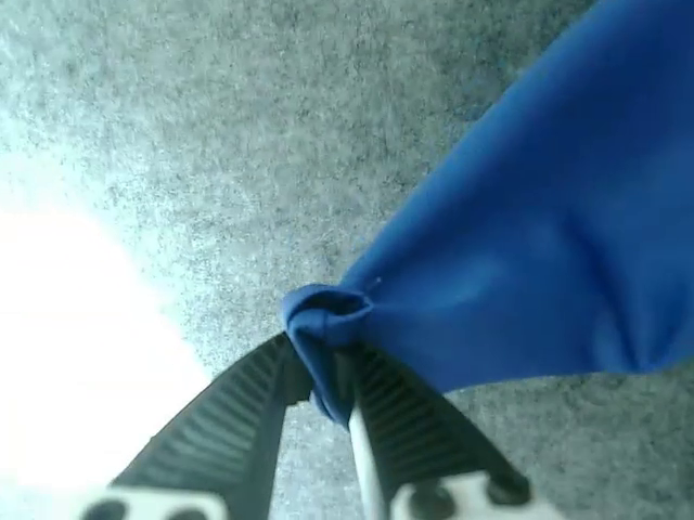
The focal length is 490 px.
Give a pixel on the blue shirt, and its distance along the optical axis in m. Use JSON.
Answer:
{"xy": [542, 218], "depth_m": 0.172}

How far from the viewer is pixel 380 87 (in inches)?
7.56

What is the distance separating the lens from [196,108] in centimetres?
20.4

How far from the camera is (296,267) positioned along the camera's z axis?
8.30 inches

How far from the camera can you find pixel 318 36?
0.192 m

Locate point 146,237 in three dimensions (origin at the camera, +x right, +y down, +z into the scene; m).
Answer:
(-0.088, -0.010, 0.218)

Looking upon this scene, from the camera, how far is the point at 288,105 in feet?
0.652

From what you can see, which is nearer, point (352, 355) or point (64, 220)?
point (352, 355)

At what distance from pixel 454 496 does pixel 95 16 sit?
0.728 feet

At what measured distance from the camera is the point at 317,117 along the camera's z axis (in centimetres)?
19.8

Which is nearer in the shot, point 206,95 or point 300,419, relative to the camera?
point 206,95

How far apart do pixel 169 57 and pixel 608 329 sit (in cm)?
20.1

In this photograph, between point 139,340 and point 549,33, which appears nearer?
point 549,33

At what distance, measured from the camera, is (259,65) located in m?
0.197

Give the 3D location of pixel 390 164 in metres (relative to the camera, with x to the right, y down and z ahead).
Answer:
(0.018, -0.039, 0.197)

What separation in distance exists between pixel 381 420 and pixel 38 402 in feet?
0.720

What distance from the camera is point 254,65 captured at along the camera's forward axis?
198mm

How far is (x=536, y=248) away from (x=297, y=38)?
0.122m
